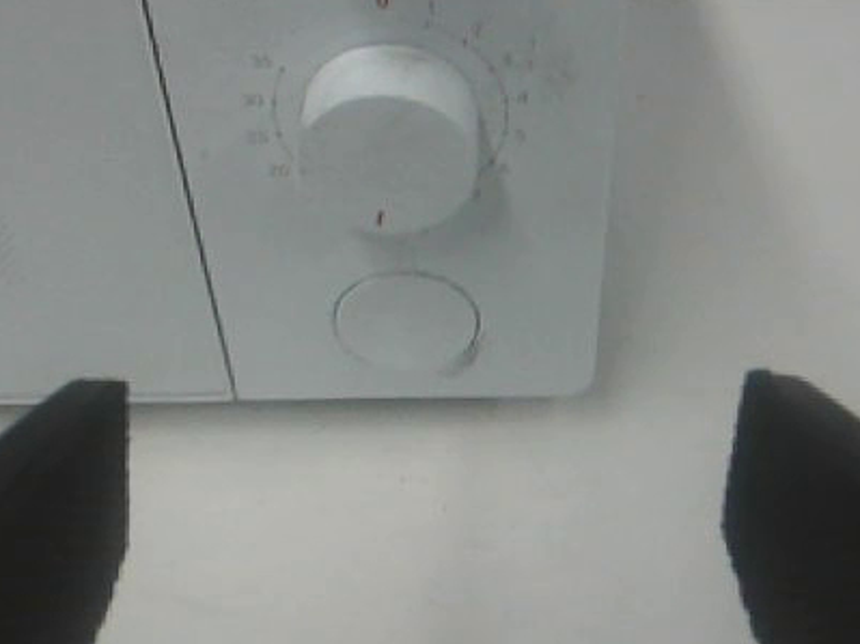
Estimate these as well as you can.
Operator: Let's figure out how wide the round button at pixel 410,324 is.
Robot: 3.5 cm.
